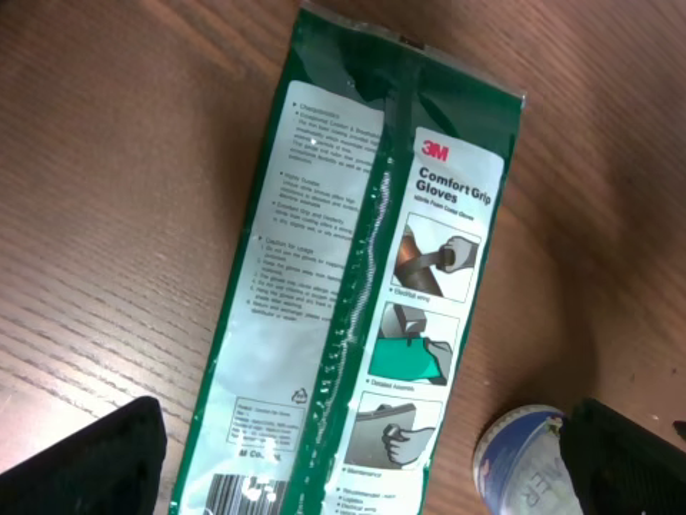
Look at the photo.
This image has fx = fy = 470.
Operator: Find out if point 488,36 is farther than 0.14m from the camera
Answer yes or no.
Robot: yes
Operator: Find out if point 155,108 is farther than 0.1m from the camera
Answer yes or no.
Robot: yes
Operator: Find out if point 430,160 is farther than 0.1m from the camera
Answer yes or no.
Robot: yes
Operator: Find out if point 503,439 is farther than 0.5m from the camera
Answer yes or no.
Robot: no
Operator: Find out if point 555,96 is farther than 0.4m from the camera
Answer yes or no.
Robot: no
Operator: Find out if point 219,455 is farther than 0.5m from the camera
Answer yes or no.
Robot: no
